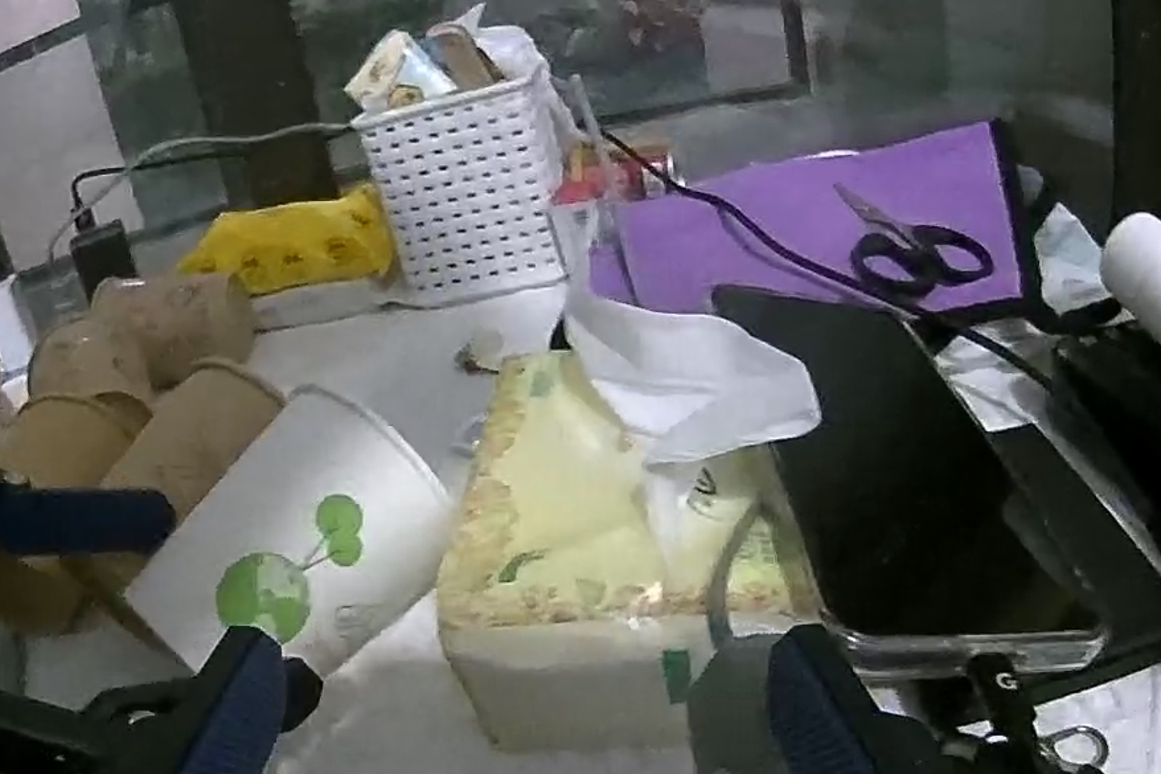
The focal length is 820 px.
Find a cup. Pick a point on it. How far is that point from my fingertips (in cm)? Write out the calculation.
Where the fingertips would meet: pixel (531, 644), depth ≈ 12.9 cm
Cup: pixel (319, 533), depth ≈ 20.6 cm
Forward = object depth - fingertip depth = 20.6 - 12.9 = 7.7 cm
Right of the fingertips ≈ -5.5 cm
Down from the fingertips ≈ -0.7 cm
Straight-line distance = √(forward² + right² + down²) = √(7.7² + (-5.5)² + (-0.7)²) = 9.5 cm
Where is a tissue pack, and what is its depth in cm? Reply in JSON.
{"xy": [575, 641], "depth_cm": 16.8}
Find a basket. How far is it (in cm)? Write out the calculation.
Position in the image: (466, 170)
Edge pixels: (387, 218), (560, 169)
Span in the image = √((560 - 387)² + (218 - 169)²) = 180 px
Real span ≈ 9.9 cm
Distance = focal length × real span / span in the image = 820 × 9.9 / 180 = 45.1 cm
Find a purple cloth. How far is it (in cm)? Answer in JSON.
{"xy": [950, 175], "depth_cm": 33.9}
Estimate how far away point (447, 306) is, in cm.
46.3
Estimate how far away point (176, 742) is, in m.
0.09
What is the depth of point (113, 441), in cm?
29.9
